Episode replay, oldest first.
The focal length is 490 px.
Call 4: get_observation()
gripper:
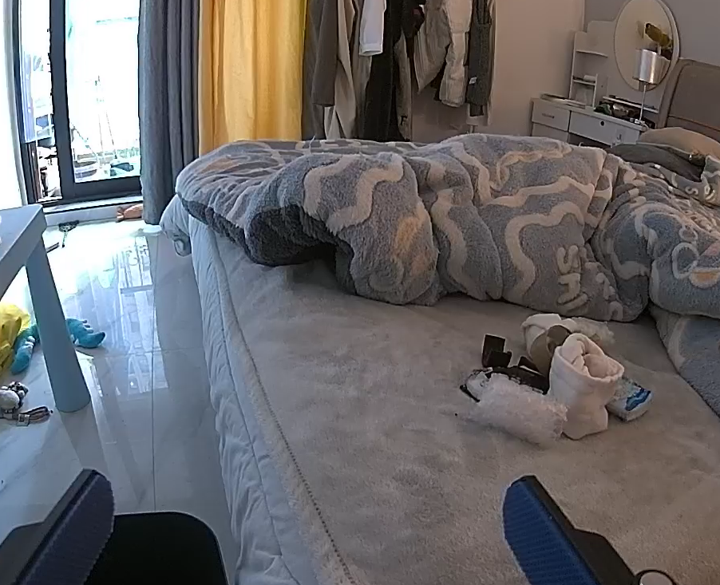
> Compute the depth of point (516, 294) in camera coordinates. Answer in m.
0.558
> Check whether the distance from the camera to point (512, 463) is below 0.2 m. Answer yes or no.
No
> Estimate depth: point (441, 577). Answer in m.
0.235
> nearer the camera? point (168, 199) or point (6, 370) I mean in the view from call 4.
point (6, 370)
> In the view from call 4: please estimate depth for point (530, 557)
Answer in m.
0.094
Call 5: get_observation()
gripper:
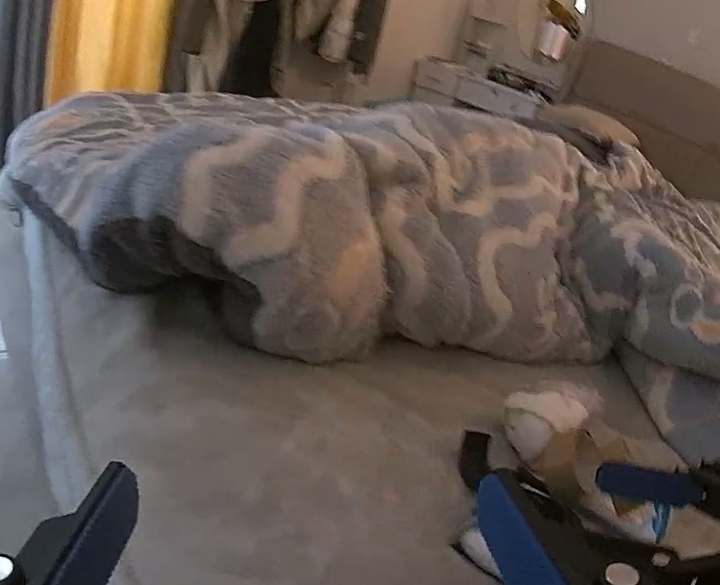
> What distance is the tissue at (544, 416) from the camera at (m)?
0.307
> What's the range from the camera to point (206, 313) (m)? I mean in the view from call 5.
0.361
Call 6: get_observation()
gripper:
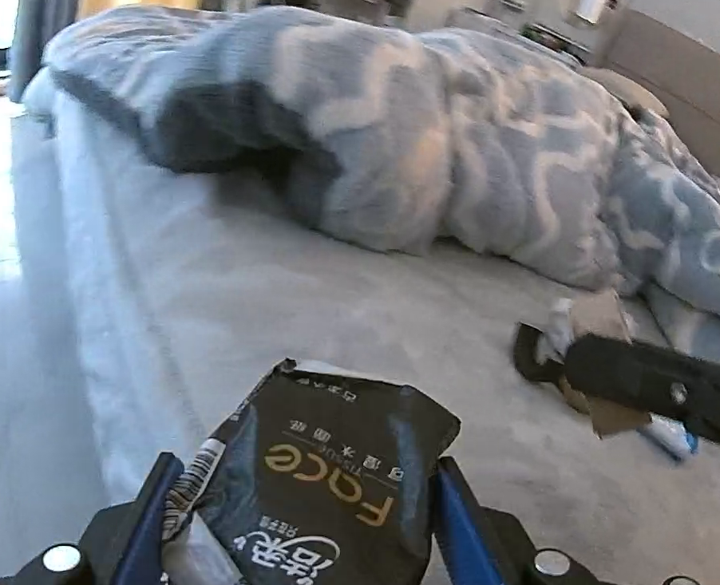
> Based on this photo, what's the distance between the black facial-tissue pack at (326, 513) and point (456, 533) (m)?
0.027
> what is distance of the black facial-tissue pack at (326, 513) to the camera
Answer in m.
0.091
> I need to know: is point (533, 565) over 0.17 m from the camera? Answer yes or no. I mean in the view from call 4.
No
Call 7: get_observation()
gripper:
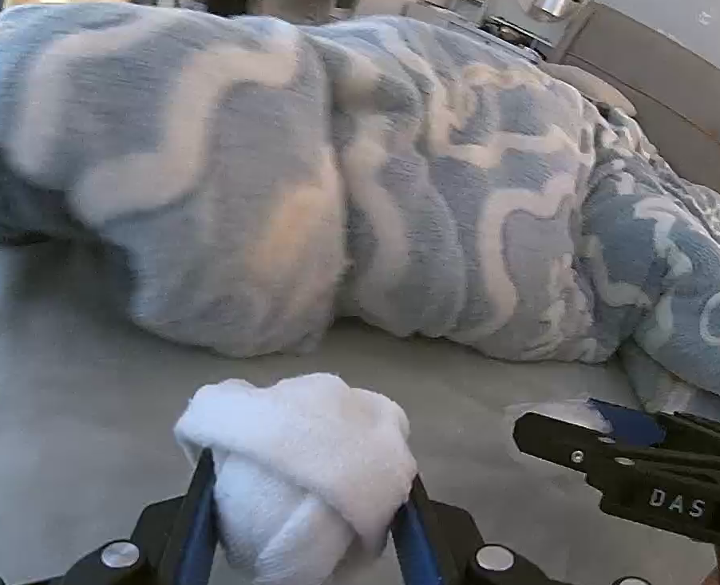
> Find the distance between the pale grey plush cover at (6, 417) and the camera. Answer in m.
0.155
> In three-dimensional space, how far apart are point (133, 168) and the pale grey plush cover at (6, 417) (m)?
0.115
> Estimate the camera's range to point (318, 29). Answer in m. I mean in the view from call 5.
1.873
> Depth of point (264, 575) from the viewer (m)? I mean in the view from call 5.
0.192
